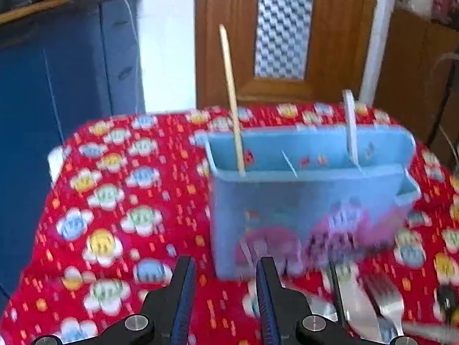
The light-blue utensil box appears at a camera distance of 21.1 cm.
The span of the light-blue utensil box from edge to edge is 12.1 cm.
